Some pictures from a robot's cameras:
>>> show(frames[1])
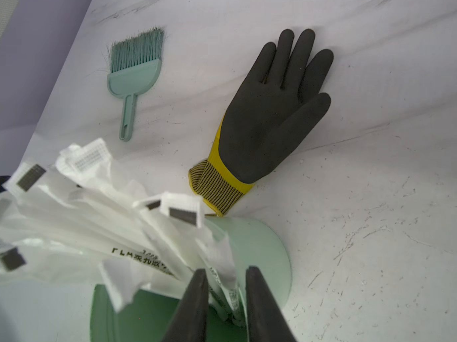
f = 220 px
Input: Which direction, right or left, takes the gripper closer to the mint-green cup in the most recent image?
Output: left
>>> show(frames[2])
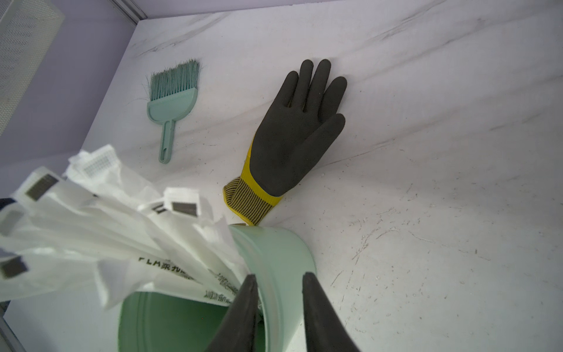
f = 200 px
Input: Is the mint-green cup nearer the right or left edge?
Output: left
